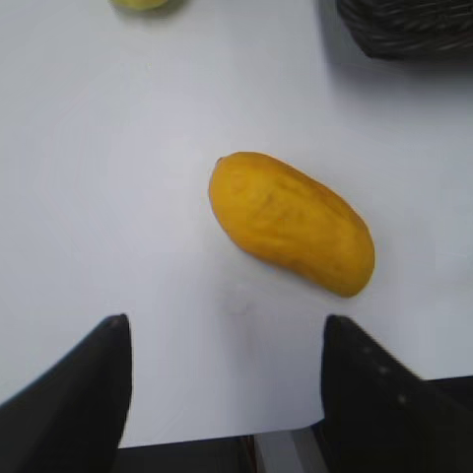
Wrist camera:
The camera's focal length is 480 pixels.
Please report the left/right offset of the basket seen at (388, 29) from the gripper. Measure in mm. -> Best guess: 83 millimeters right.
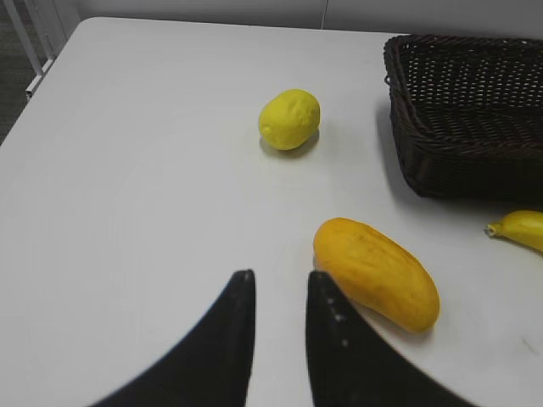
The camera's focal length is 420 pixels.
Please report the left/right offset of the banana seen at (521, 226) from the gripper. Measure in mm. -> Best guess: 235 millimeters right.
